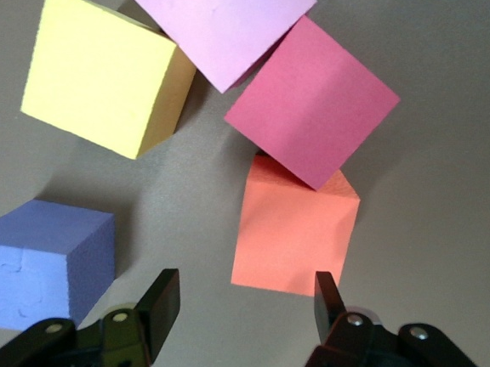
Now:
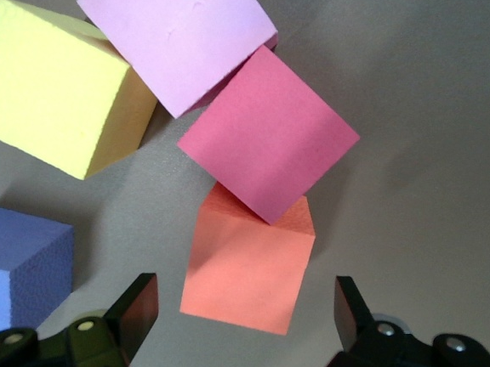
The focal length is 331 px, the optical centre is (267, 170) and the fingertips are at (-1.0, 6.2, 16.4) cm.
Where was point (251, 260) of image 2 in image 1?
[298, 227]
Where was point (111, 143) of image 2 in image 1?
[157, 124]
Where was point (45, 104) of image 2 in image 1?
[97, 87]
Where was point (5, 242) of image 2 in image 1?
[55, 230]
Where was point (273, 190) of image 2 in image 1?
[318, 157]
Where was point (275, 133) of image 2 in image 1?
[318, 101]
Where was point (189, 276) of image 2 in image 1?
[239, 247]
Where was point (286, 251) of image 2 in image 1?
[332, 216]
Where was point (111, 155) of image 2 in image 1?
[156, 136]
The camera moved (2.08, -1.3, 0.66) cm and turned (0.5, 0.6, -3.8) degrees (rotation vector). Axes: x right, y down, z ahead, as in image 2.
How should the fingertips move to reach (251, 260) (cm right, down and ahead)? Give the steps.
In image 1: (298, 227)
Lens distortion: small
Corrected for the turn = (298, 227) rotated by (-0.5, -0.6, 3.8) degrees = (291, 232)
Shift in x = 291 - 251 = 40 px
Pixels from centre = 291 - 267 = 24 px
Depth = (focal length · move right - pixels from centre · move ahead) / shift = (331 · 2.08 - 24 · 0.66) / 40 = (688.48 - 15.84) / 40 = 672.64 / 40 = 16.8 cm
Right of the camera = (x - centre x) · depth / focal length = (251 - 267) · 16.8 / 331 = -0.8 cm
Down from the camera = (y - centre y) · depth / focal length = (260 - 170) · 16.8 / 331 = 4.6 cm
From the fingertips = (right, down, depth) - fingertips = (-0.8, 4.6, 16.8) - (-1.0, 6.2, 16.4) = (0.2, -1.6, 0.4) cm
Would closing now pinch that exact spot? maybe
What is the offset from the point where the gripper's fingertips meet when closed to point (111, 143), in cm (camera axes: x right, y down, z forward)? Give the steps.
In image 1: (157, 124)
Lens distortion: small
Corrected for the turn = (157, 124) rotated by (-0.5, -0.6, 3.8) degrees = (156, 119)
Shift in x = 156 - 111 = 45 px
Pixels from centre = 156 - 267 = -111 px
Depth = (focal length · move right - pixels from centre · move ahead) / shift = (331 · 2.08 - (-111) · 0.66) / 45 = (688.48 - (-73.26)) / 45 = 761.74 / 45 = 16.9 cm
Right of the camera = (x - centre x) · depth / focal length = (111 - 267) · 16.9 / 331 = -8.0 cm
Down from the camera = (y - centre y) · depth / focal length = (143 - 170) · 16.9 / 331 = -1.4 cm
From the fingertips = (right, down, depth) - fingertips = (-8.0, -1.4, 16.9) - (-1.0, 6.2, 16.4) = (-7.0, -7.6, 0.5) cm
Would closing now pinch that exact spot? no
